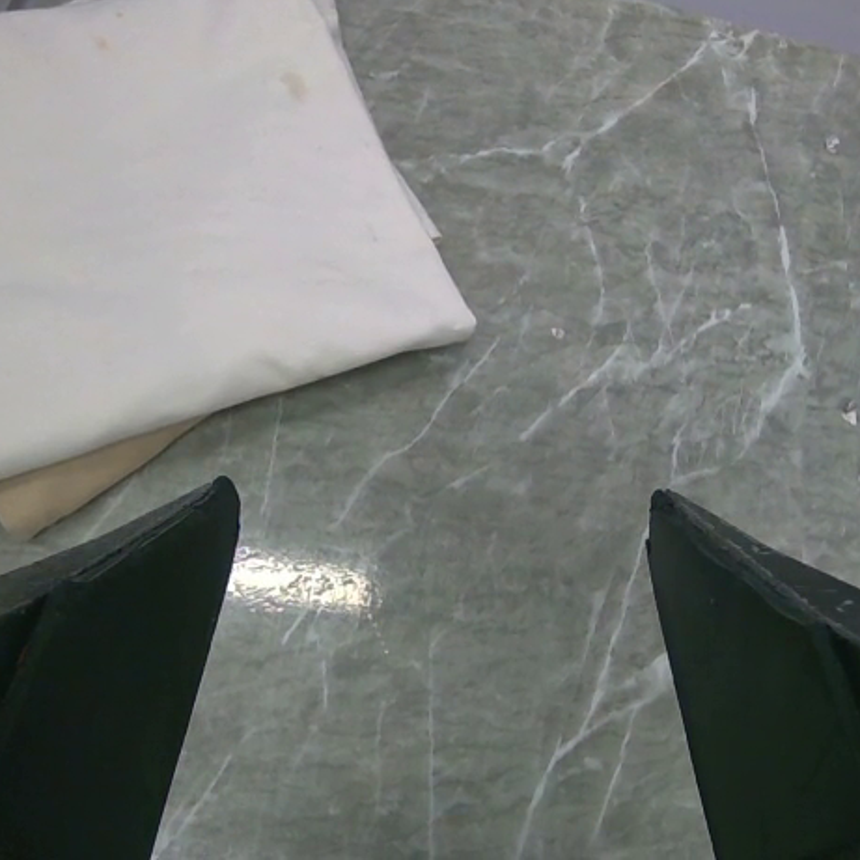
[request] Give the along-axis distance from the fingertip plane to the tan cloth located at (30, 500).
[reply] about 3.2 in
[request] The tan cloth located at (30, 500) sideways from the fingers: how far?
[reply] left: 7.0 in
